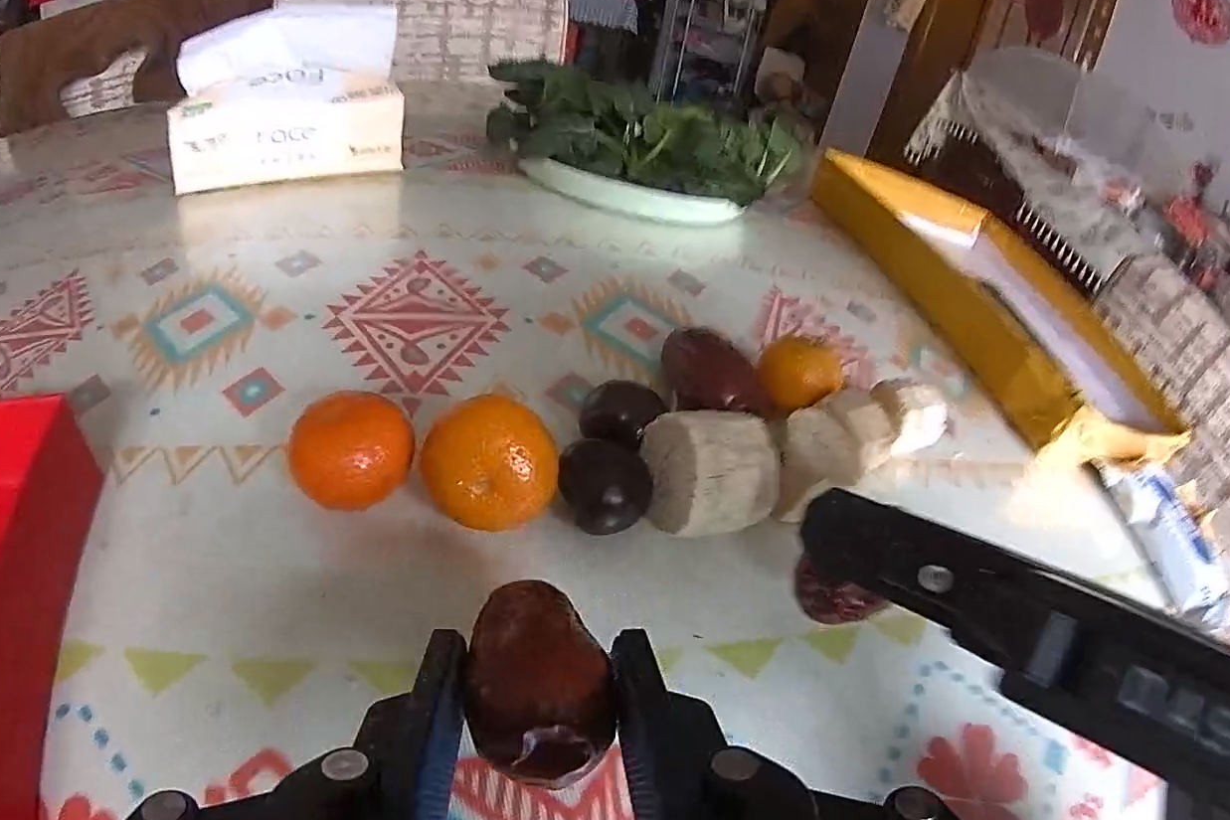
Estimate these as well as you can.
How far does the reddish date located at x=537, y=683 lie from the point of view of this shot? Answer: 10.5 cm.
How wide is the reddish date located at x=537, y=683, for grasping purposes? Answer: 2.7 cm.
